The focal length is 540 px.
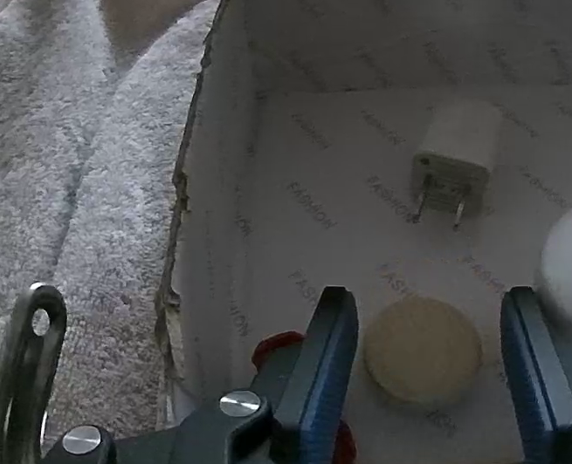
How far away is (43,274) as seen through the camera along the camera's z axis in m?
0.17

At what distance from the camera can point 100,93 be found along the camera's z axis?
0.23 metres

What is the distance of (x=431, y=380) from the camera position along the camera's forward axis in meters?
0.13

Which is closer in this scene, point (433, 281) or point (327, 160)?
point (433, 281)

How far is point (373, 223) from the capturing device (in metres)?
0.17

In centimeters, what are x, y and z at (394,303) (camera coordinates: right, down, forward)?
(2.9, 1.9, 14.2)

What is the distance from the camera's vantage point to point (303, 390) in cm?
8.9

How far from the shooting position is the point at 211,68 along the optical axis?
151 mm

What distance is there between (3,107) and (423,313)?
19.2cm

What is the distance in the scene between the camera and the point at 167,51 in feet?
0.81

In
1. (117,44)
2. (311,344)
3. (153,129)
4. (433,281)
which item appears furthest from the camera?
(117,44)

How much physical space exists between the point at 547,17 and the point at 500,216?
84 mm

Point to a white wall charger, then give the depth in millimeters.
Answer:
(453, 160), 153 millimeters

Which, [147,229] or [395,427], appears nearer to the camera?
[395,427]

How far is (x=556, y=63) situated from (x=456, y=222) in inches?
3.63

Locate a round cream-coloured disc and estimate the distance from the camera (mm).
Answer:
(423,351), 133 mm

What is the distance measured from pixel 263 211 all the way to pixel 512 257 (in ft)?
0.28

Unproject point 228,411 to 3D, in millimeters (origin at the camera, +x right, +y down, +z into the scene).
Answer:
(-10, 29, 84)

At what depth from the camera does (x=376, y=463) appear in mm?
130
